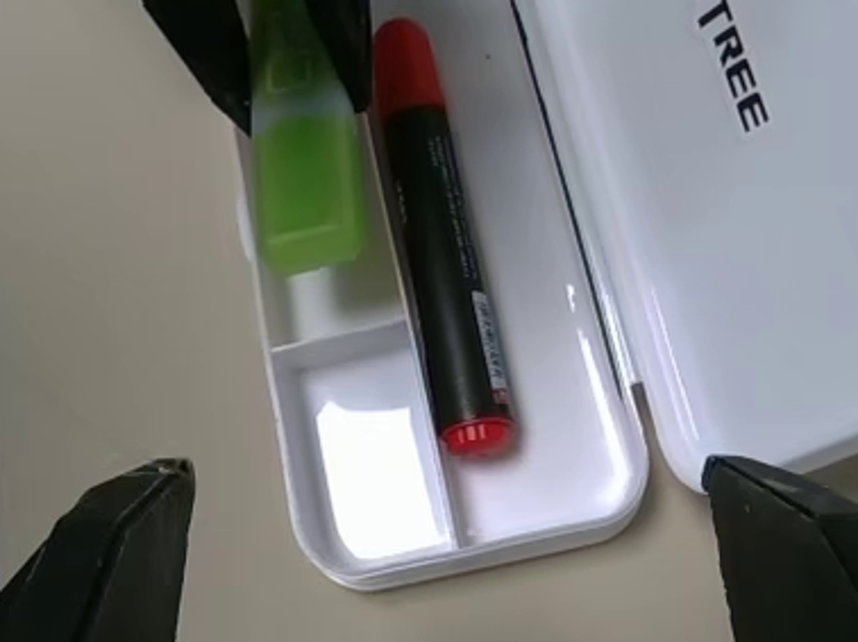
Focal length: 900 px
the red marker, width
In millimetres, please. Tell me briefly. Maybe 17 mm.
